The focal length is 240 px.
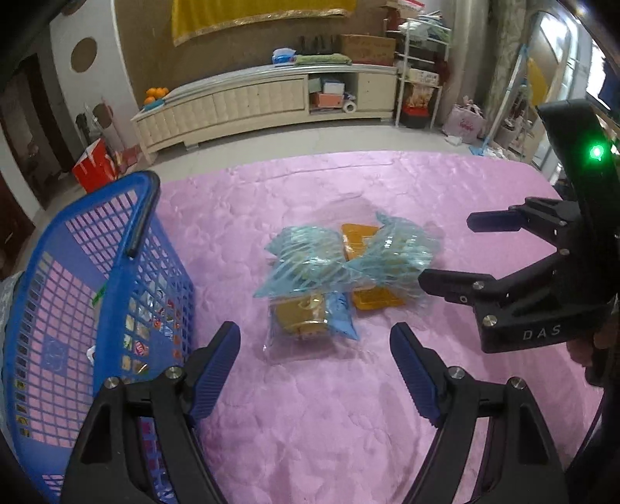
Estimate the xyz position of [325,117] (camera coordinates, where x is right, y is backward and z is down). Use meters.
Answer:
(0.072, -1.301, -0.903)

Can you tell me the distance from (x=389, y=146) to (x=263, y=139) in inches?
29.18

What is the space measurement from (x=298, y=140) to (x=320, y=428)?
4.488ft

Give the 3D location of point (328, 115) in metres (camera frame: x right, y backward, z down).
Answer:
(0.089, -1.295, -0.912)

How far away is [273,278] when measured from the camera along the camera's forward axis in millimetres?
172

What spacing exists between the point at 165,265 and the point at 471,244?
32.2 centimetres

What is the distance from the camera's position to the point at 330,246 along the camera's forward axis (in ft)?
0.632

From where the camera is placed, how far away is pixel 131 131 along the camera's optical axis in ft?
4.073

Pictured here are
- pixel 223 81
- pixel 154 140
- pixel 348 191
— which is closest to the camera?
pixel 348 191

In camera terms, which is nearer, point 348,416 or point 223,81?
point 348,416

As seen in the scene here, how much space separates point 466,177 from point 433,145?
1204mm

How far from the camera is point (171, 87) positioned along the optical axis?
1126mm

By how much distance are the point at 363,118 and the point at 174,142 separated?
50.51 inches

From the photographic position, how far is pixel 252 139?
4.179 ft

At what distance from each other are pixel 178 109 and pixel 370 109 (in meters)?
1.213

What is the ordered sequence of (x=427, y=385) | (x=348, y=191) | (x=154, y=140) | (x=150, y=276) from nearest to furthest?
(x=427, y=385) < (x=150, y=276) < (x=348, y=191) < (x=154, y=140)

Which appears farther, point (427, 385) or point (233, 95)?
point (233, 95)

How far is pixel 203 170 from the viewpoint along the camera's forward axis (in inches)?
44.11

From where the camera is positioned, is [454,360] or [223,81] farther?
[223,81]

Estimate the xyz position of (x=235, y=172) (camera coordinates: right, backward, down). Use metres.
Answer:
(-0.121, -0.337, -0.136)

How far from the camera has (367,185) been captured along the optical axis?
307 millimetres

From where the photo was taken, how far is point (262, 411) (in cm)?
15.7

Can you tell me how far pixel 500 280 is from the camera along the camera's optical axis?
9.6 centimetres
